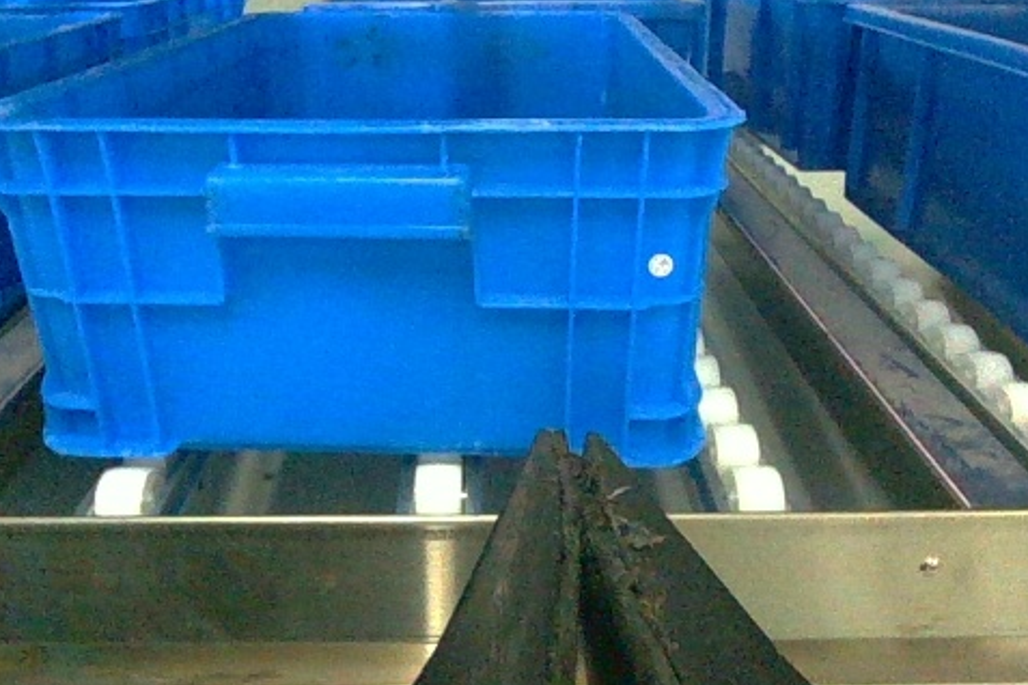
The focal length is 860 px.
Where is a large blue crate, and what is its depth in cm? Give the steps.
Pixel: (358, 229)
Endpoints: (12, 227), (706, 239)
Apparent size = √((706 - 12)² + (239 - 227)²) = 694 px
Actual size ≈ 29.1 cm
Depth = focal length × actual size / apparent size = 860 × 29.1 / 694 = 36.1 cm
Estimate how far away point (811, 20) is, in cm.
78.8
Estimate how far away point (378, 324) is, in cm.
37.0
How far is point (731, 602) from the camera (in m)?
0.073
